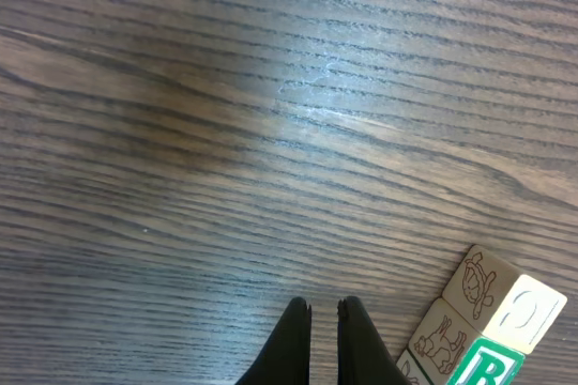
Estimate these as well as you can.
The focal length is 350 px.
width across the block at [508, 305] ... 1.1 in
